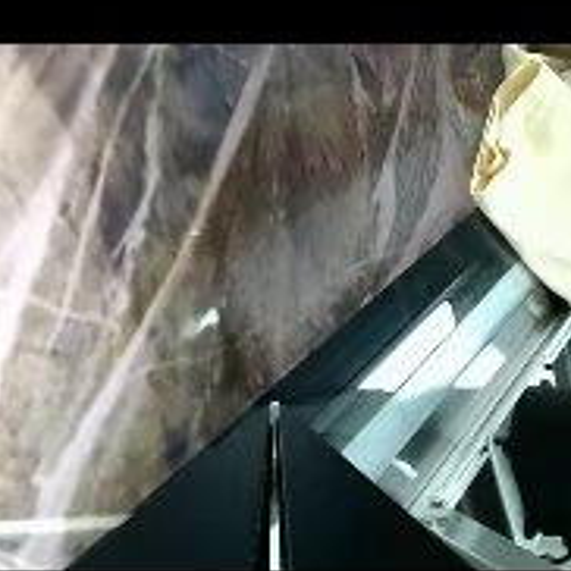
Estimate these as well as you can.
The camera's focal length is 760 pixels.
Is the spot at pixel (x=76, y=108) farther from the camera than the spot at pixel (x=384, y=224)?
No.
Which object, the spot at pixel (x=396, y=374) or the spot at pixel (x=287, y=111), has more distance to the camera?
spot at pixel (x=396, y=374)
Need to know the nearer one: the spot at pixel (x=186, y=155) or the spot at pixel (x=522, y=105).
spot at pixel (x=186, y=155)
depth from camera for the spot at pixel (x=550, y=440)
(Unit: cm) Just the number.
65.9
